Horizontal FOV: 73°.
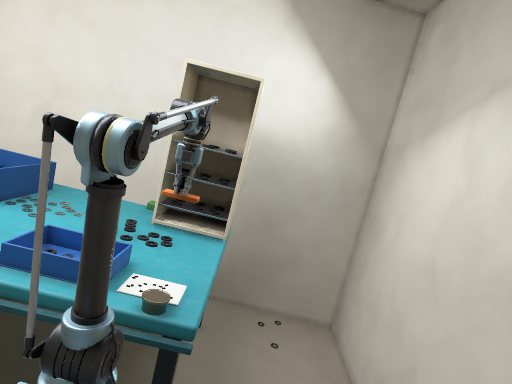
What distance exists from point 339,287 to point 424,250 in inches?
47.60

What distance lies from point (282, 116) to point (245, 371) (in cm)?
180.3

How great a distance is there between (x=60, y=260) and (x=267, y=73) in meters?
2.004

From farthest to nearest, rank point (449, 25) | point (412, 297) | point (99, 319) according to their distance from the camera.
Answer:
point (449, 25) → point (412, 297) → point (99, 319)

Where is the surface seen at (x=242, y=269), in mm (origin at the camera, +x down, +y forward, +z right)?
(645, 2890, -112)

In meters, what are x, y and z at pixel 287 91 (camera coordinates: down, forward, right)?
(-0.773, 2.671, 0.242)

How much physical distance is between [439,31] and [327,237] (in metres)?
1.651

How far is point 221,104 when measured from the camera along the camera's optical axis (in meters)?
2.265

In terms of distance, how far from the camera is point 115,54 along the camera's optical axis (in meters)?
2.649

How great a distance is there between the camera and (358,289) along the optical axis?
2573 millimetres

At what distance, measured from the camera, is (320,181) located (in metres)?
2.771

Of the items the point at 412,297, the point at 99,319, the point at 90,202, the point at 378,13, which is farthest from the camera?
the point at 378,13

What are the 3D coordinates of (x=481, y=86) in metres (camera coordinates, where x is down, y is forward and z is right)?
(-0.506, 1.667, 1.082)

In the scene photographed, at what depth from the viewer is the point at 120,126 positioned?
652mm

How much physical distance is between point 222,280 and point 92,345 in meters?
2.184

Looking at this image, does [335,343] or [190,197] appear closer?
[190,197]

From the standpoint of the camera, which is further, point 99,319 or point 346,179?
point 346,179

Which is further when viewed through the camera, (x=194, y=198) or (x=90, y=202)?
(x=194, y=198)

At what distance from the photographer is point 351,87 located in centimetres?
266.0

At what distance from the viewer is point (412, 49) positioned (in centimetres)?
261.2

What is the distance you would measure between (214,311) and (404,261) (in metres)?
1.503

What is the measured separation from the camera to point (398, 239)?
7.000 feet

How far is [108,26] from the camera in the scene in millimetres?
2619
